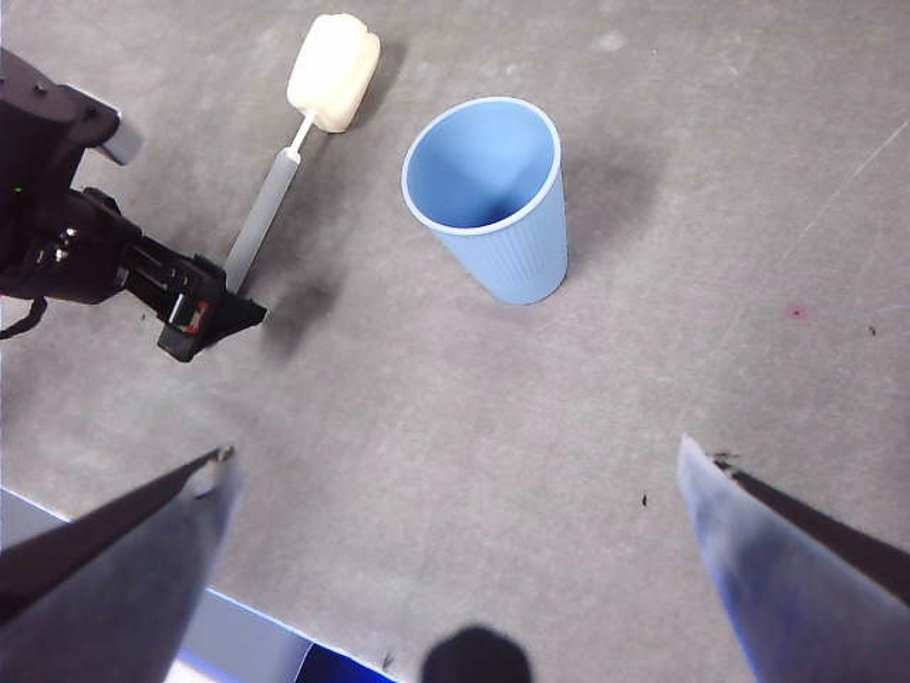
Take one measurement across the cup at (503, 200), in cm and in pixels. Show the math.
Real span: about 7.6 cm
Edge pixels: (409, 208), (562, 196)
Apparent span = sqrt((562 - 409)^2 + (208 - 196)^2) = 153 px
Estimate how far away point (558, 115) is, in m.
0.452
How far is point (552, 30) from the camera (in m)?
0.484
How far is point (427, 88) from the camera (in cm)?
49.8
